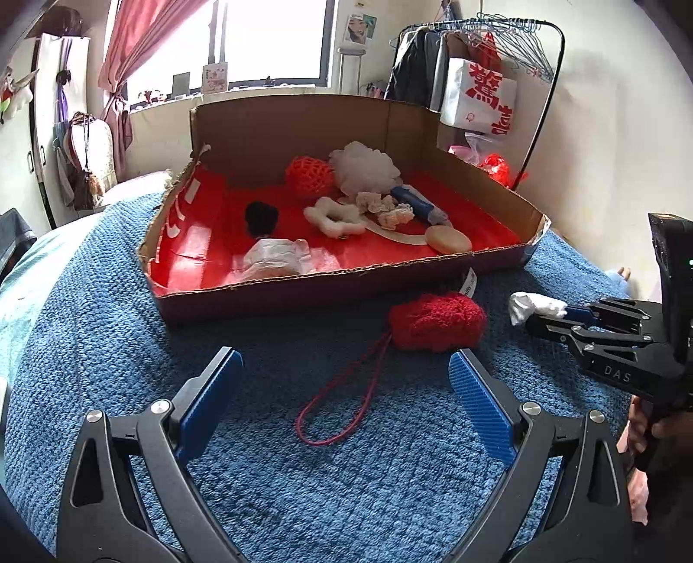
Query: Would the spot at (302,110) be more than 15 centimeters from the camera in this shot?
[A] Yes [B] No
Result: [A] Yes
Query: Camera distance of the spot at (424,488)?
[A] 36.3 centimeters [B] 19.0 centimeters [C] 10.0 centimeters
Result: [C] 10.0 centimeters
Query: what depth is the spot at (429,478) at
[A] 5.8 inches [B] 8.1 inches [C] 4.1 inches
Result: [C] 4.1 inches
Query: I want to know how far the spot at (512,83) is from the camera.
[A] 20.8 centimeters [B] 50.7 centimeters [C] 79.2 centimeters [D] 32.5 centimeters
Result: [C] 79.2 centimeters
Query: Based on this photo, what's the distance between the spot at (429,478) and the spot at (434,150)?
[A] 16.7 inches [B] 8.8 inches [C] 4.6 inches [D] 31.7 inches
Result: [A] 16.7 inches
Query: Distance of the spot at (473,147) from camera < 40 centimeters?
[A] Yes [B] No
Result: [B] No
